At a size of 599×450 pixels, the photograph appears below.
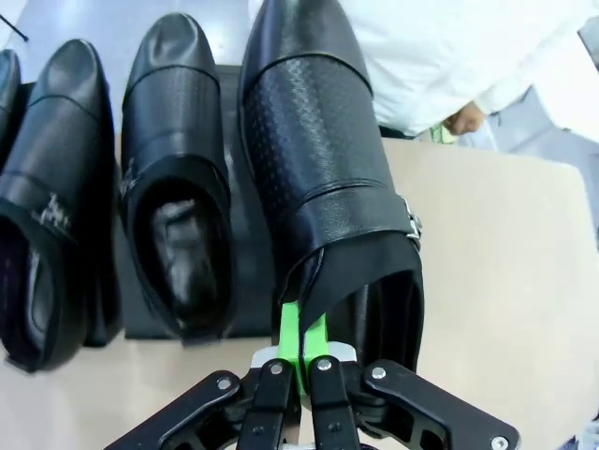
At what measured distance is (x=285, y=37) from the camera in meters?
0.138

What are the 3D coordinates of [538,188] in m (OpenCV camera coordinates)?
(0.450, -0.079, 0.533)

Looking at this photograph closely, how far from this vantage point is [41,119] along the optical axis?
0.201 meters

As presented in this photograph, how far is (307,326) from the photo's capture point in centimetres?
12.2

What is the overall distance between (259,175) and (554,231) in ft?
2.059

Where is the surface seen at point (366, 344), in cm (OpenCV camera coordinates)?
(3.1, 5.5, 15.5)

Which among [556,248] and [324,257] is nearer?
[324,257]

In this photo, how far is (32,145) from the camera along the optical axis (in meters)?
0.191

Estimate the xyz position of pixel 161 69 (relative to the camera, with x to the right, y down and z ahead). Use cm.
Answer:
(-10.5, -12.0, 22.0)

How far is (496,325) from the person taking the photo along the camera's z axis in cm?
44.4

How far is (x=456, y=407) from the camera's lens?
78 millimetres

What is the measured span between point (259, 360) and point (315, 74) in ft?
0.385

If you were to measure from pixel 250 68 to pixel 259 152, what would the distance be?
4.2cm

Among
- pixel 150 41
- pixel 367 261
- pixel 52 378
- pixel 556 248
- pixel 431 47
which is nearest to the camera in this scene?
pixel 367 261

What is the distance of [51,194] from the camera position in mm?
191

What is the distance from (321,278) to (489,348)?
0.445 metres

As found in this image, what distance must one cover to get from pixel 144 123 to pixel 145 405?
0.293m

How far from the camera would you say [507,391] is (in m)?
0.427

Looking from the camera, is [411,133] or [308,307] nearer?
[308,307]

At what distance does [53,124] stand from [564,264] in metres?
0.782

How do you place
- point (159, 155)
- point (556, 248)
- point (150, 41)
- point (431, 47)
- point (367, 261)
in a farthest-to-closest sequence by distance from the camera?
point (556, 248) > point (431, 47) > point (150, 41) > point (159, 155) > point (367, 261)

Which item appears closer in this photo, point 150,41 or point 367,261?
point 367,261

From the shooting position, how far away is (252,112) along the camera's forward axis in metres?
0.146
